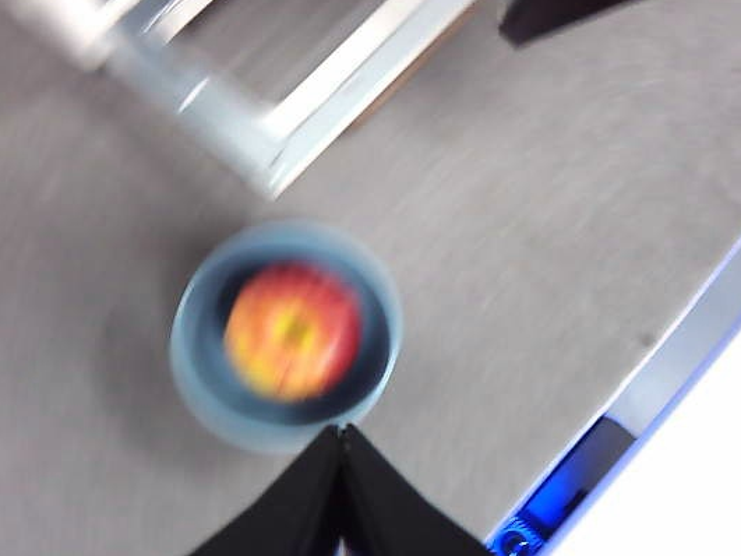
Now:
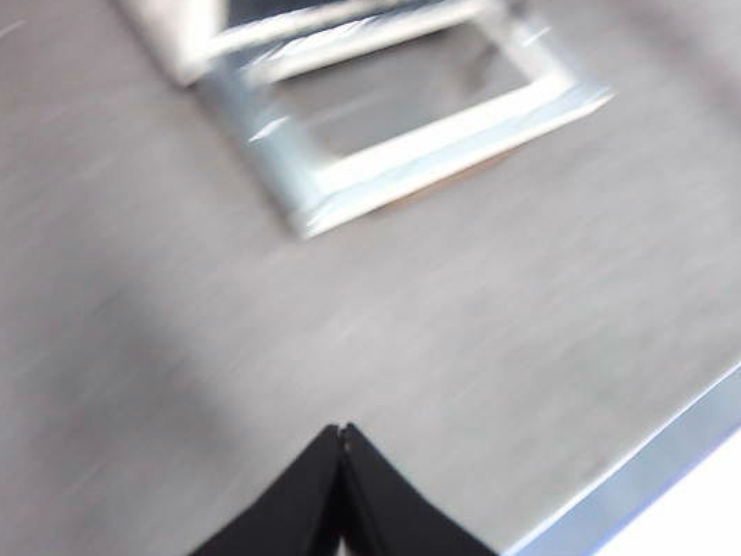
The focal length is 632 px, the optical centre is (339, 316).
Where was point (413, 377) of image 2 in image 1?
[434, 298]
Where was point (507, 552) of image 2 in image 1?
[563, 447]
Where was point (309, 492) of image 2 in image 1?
on the gripper
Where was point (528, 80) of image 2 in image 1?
out of view
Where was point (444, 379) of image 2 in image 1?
[466, 289]
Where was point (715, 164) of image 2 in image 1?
out of view
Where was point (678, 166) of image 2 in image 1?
out of view
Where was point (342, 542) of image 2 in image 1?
on the gripper
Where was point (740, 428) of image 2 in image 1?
out of view
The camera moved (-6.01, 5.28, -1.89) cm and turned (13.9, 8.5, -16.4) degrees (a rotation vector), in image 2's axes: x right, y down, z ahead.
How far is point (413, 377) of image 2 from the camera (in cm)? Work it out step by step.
In image 1: (434, 298)
Lens distortion: small
With the camera's turn undone = (434, 298) rotated by (-13.9, -8.5, 16.4) degrees = (321, 466)
Parallax in x = 321 - 413 = -92 px
Pixels from centre = 321 - 339 = -18 px
Depth = (focal length * move right - pixels from centre * move ahead) / parallax = (632 * (-6.01) - (-18) * (-1.89)) / (-92) = (-3798.32 - 34.02) / (-92) = -3832.34 / (-92) = 41.7 cm
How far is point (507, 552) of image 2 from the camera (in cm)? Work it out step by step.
In image 1: (563, 447)
Lens distortion: small
With the camera's turn undone = (563, 447) rotated by (-13.9, -8.5, 16.4) degrees = (408, 659)
Parallax in y = 659 - 552 = 107 px
Pixels from centre = 659 - 316 = 343 px
Depth = (focal length * move down - pixels from centre * move ahead) / parallax = (632 * 5.28 - 343 * (-1.89)) / 107 = (3336.96 - (-648.27)) / 107 = 3985.23 / 107 = 37.2 cm
